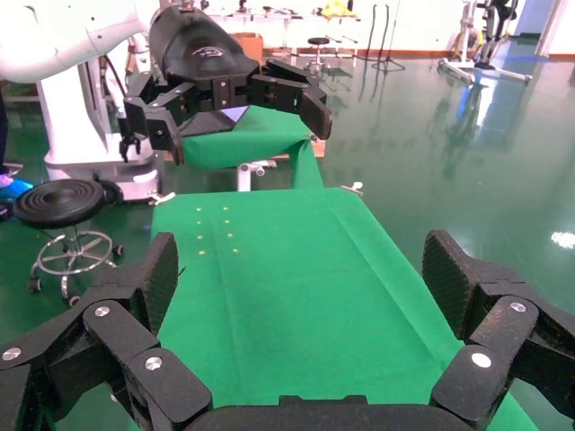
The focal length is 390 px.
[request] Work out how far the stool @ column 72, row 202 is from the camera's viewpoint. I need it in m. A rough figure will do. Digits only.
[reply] 1.3
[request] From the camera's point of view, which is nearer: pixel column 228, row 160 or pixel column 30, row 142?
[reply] pixel column 228, row 160
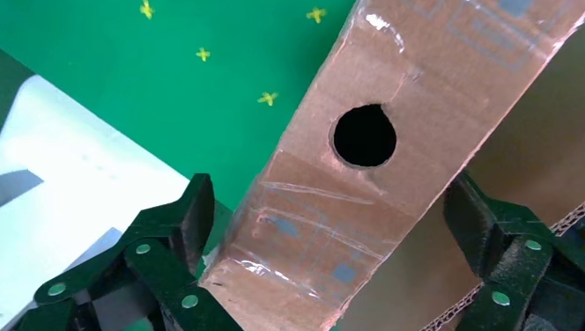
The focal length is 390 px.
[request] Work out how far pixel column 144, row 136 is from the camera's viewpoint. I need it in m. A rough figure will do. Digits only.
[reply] 0.4
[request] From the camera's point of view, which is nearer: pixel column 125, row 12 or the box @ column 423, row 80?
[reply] box @ column 423, row 80
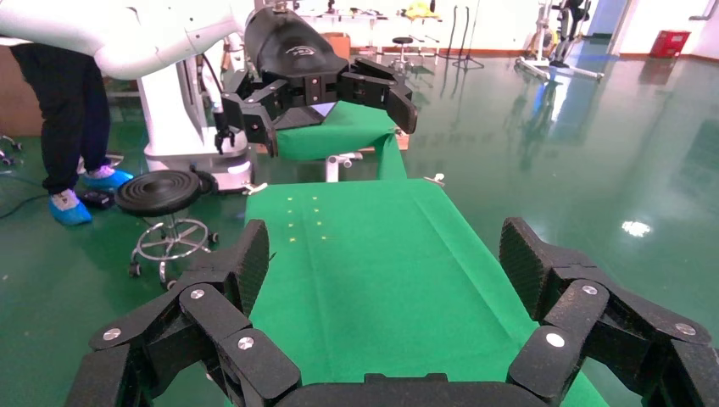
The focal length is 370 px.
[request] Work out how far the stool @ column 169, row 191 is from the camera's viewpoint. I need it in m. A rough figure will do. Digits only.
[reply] 1.3
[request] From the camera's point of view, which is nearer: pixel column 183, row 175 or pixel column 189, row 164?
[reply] pixel column 183, row 175
